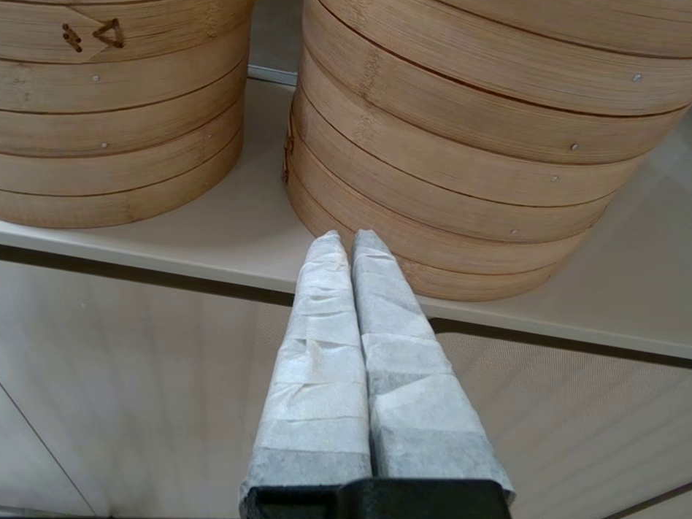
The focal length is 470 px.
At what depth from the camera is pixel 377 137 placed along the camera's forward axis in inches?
11.62

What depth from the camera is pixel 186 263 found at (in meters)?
0.365

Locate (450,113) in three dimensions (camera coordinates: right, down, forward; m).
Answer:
(0.057, -0.080, 0.262)

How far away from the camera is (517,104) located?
254mm

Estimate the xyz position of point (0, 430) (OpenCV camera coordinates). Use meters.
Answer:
(-0.492, 0.243, 0.624)

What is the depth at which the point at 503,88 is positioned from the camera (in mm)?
248

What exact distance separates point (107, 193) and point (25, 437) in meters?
0.514

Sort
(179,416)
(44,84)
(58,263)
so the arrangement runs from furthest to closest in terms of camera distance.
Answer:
(179,416)
(58,263)
(44,84)

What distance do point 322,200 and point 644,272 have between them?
31.8 centimetres

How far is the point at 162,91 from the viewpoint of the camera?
1.016 feet

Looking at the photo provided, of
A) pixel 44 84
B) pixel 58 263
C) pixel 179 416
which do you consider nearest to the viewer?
pixel 44 84

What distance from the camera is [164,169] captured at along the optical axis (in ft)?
1.179

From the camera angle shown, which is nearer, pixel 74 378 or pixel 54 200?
pixel 54 200

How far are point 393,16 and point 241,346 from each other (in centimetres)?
31.1

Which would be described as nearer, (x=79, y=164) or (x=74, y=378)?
(x=79, y=164)

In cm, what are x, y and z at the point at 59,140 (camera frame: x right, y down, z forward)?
(-19.2, -8.0, 29.8)

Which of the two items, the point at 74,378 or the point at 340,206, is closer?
the point at 340,206

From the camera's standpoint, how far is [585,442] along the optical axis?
567 millimetres

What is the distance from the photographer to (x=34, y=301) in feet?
1.319

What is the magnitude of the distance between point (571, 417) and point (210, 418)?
1.348 feet

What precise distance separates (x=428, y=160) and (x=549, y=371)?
0.872 ft

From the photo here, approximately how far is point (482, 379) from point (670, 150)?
0.393m

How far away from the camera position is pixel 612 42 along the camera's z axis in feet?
0.767
